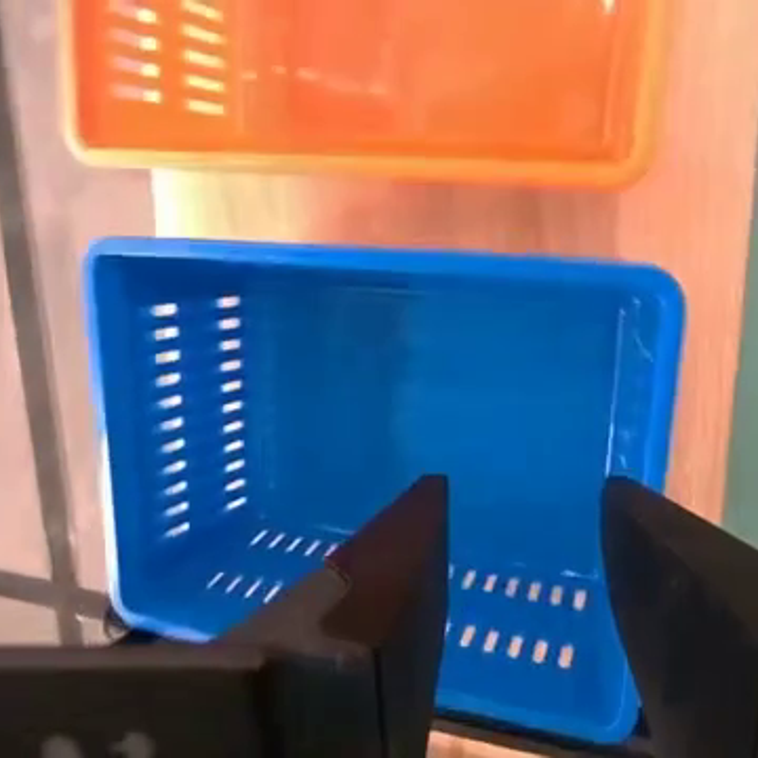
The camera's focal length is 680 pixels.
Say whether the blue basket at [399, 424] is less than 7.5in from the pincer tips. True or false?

True.

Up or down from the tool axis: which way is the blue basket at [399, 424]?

Down.

